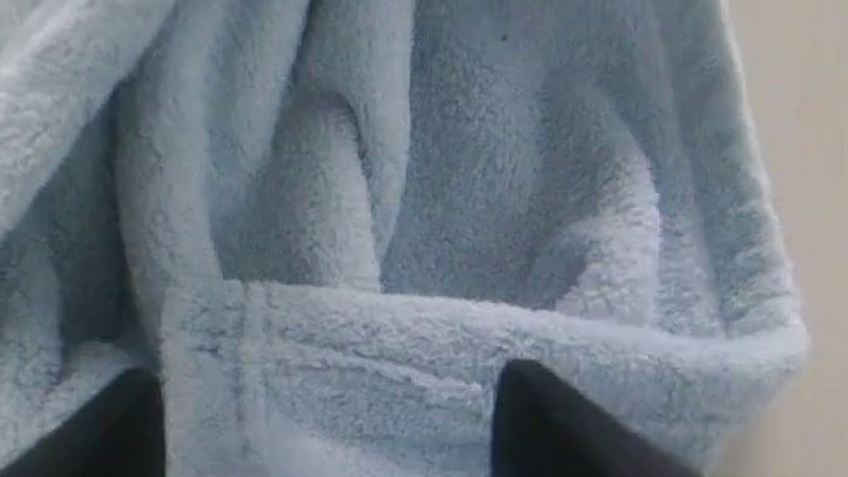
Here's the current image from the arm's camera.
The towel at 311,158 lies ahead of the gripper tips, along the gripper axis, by 0.084 m.
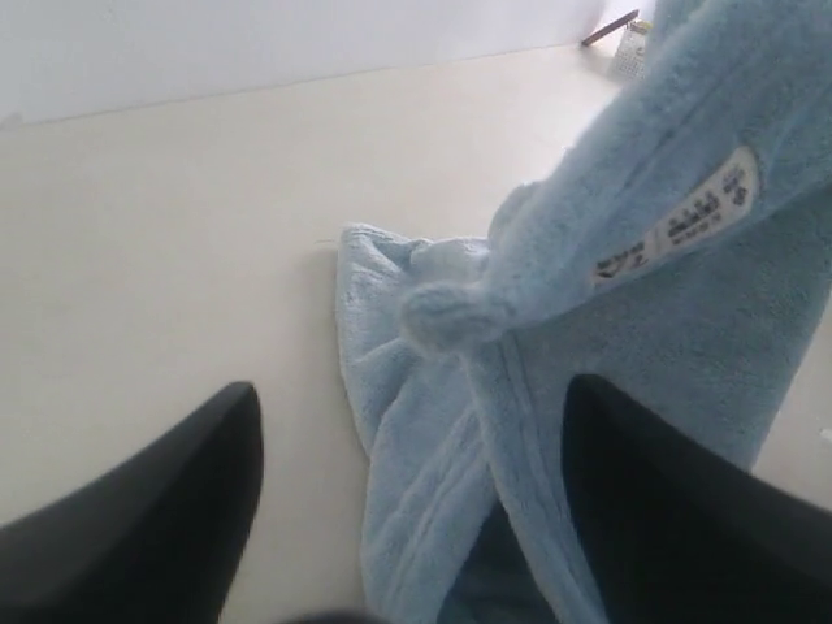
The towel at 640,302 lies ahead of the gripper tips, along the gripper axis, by 0.121 m.
